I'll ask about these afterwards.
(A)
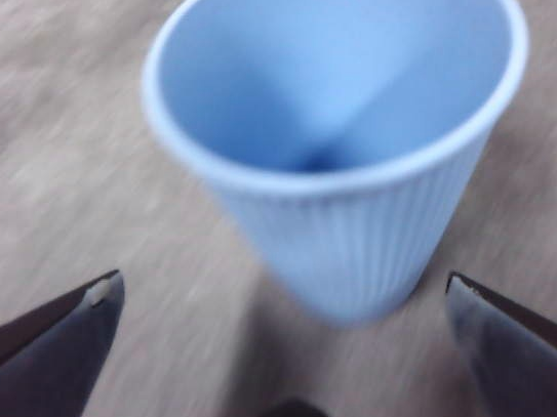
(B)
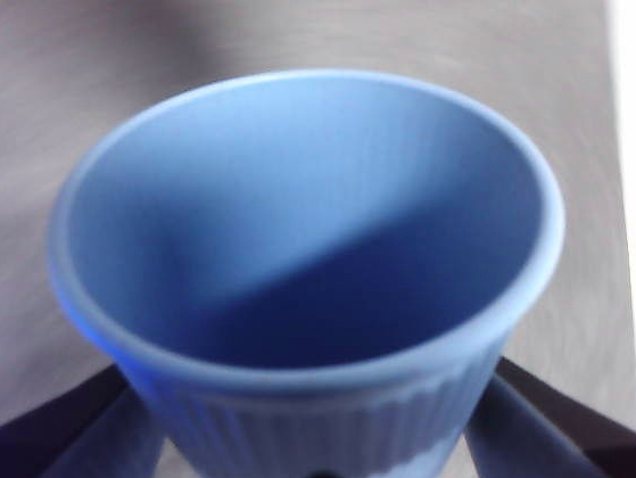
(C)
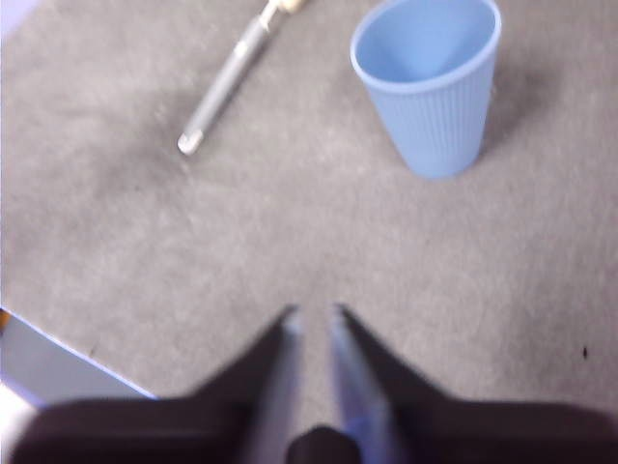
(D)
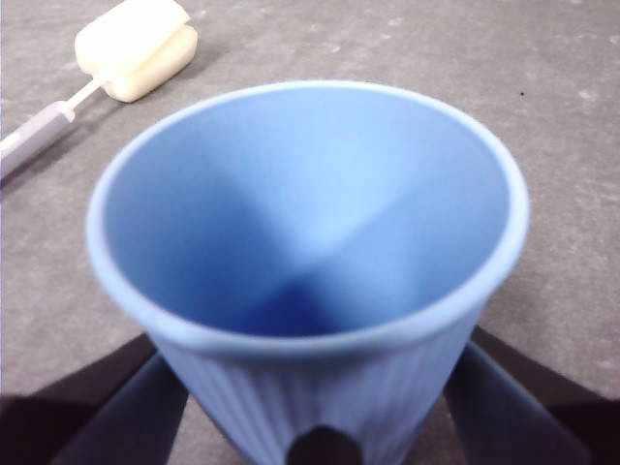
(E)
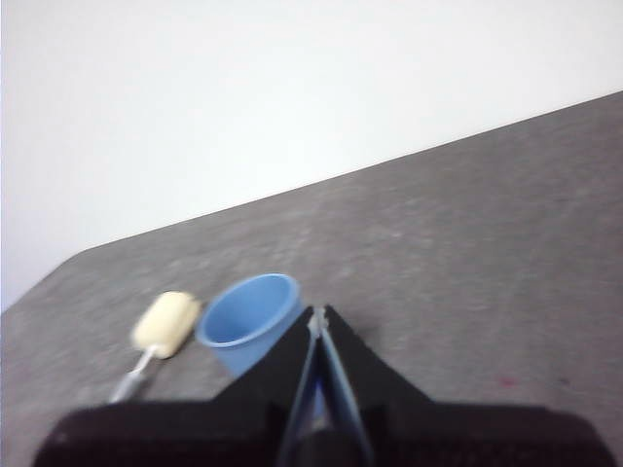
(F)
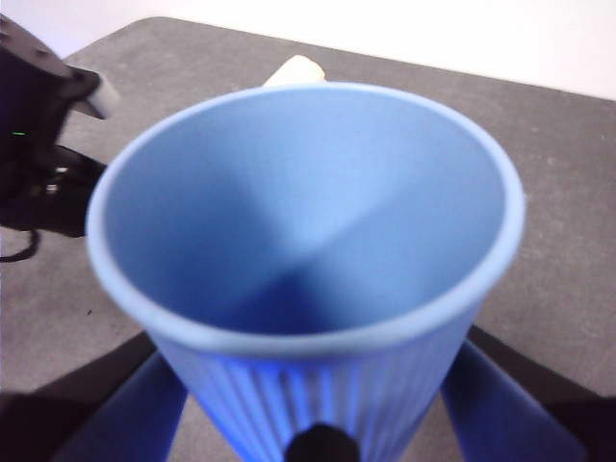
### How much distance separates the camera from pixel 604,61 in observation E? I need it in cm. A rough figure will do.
64

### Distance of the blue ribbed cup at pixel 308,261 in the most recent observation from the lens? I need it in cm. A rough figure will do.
14

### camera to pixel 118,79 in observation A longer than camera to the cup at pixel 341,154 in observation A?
Yes.

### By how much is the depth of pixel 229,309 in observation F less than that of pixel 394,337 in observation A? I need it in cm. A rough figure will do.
4

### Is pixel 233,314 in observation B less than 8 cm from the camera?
No.

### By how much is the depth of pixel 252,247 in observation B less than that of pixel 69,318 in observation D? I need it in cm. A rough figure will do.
7

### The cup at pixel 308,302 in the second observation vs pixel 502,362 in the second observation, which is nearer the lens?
pixel 502,362 in the second observation

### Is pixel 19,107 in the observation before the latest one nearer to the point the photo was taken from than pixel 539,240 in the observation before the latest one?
No.

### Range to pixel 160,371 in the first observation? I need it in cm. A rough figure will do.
18

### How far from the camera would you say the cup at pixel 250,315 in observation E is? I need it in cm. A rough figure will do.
38

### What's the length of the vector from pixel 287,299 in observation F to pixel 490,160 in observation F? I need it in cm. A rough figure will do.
8

